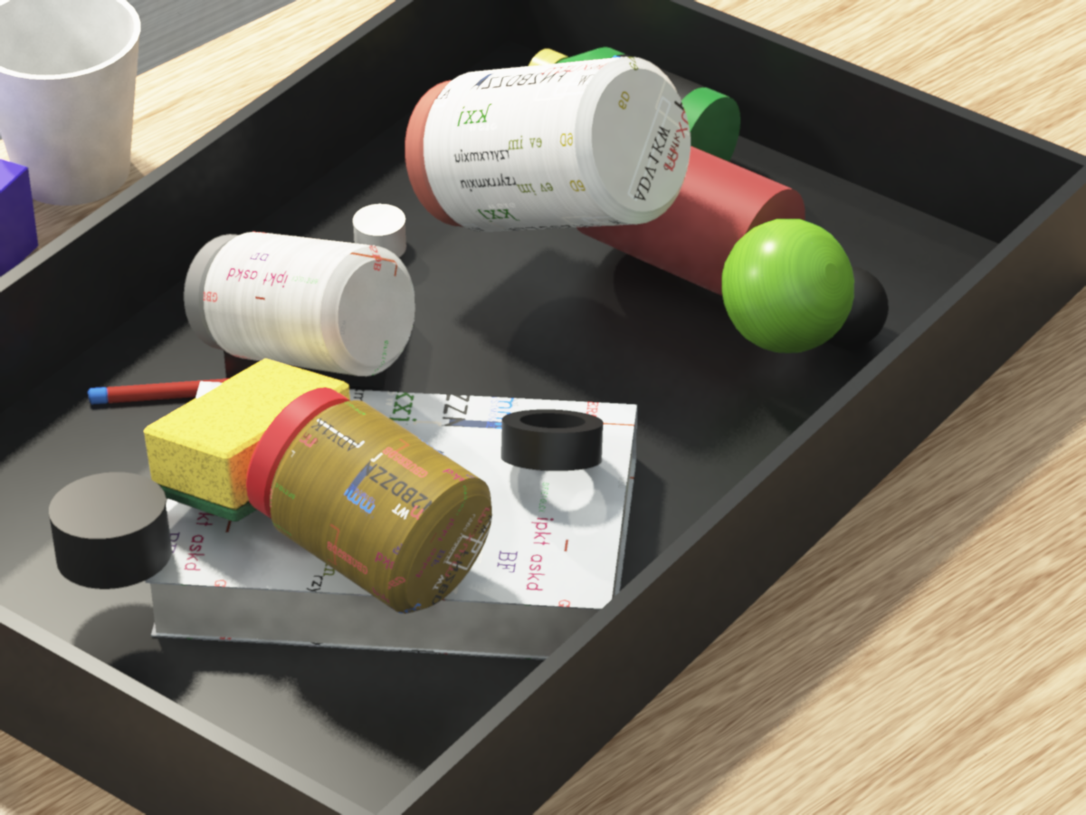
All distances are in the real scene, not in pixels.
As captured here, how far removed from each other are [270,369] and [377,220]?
0.208m

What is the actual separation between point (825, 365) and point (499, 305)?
179 millimetres

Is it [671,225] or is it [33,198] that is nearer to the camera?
[671,225]

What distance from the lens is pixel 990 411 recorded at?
183.2cm

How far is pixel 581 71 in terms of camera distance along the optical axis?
1.793 meters

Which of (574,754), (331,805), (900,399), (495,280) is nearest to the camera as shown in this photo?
(331,805)

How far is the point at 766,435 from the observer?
5.955 ft

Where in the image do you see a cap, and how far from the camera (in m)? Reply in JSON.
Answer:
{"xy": [110, 530], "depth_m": 1.663}

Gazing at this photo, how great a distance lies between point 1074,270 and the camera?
1891 mm

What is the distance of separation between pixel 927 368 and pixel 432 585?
0.973 feet

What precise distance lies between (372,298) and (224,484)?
0.130 metres

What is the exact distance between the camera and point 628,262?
1929mm

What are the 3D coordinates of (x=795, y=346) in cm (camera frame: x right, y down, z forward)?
(12.7, -3.1, 180.4)

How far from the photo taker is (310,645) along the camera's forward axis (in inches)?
66.91

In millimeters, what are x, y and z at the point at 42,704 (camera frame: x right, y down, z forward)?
(-228, 135, 1626)

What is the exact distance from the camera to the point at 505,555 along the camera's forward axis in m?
1.695

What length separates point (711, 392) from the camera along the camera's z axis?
72.52 inches
